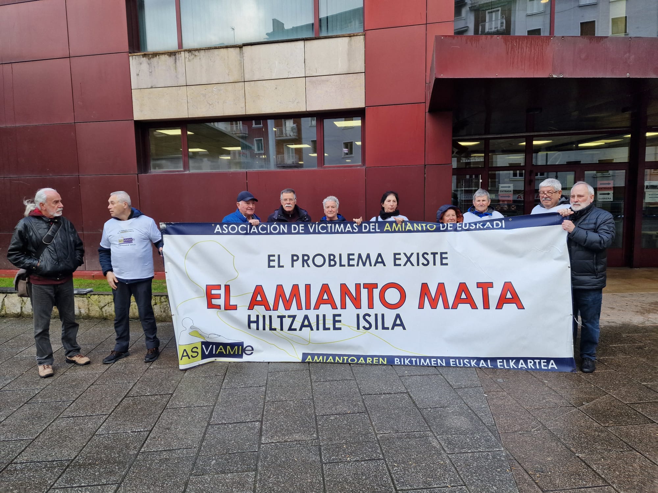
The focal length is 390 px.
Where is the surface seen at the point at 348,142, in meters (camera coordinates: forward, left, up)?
(8.07, -0.41, 2.16)

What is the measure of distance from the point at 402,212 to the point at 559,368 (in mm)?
4304

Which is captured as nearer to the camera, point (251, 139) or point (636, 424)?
point (636, 424)

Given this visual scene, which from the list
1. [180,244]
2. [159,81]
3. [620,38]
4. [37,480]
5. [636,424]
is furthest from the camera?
[159,81]

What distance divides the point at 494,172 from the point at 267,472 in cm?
895

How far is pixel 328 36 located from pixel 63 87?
590cm

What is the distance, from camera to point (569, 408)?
3.29 meters

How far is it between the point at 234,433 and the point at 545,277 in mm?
3232

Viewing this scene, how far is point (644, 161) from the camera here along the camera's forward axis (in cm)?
891

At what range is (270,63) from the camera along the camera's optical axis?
791 centimetres

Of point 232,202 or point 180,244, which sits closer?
point 180,244

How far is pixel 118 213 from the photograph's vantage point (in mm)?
4383

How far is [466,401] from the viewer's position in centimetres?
341

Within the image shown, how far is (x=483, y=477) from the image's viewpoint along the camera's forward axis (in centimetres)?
248

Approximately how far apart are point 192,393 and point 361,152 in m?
5.81

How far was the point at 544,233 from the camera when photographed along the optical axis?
389cm

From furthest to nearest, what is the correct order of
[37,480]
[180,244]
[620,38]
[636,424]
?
[620,38] > [180,244] > [636,424] > [37,480]

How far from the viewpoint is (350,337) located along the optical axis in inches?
163

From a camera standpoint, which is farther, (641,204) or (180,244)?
(641,204)

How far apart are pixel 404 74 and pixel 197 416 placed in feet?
22.0

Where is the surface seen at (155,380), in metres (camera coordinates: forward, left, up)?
(3.98, 1.77, -1.37)

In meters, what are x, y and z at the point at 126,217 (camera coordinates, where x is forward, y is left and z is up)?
(4.47, 2.32, 0.33)

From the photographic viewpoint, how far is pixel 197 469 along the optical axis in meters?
2.62
